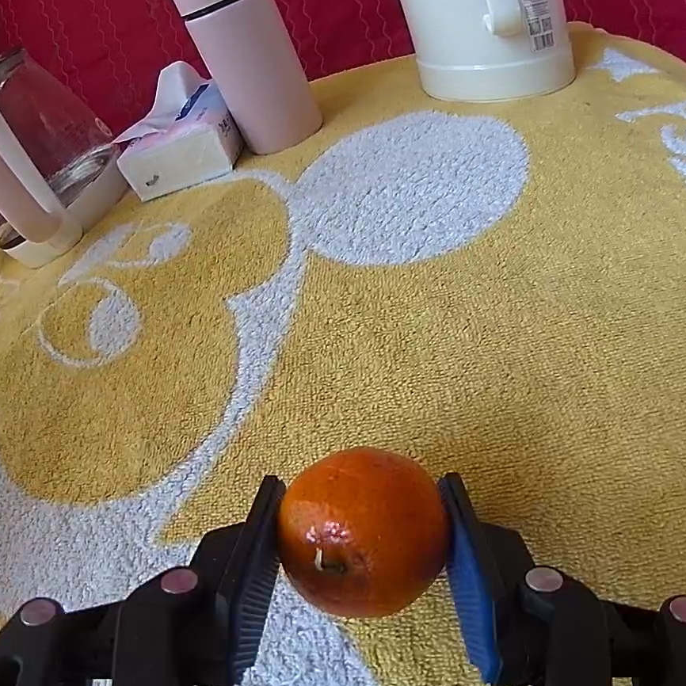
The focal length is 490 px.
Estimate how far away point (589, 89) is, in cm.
28.2
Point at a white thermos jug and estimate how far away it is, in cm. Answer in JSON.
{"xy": [485, 39], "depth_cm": 26.9}
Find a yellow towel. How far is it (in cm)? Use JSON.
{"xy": [680, 353], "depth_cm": 13.8}
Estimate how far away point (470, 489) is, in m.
0.135
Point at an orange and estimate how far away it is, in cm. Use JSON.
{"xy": [363, 528], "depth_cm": 9.2}
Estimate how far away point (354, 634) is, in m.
0.117
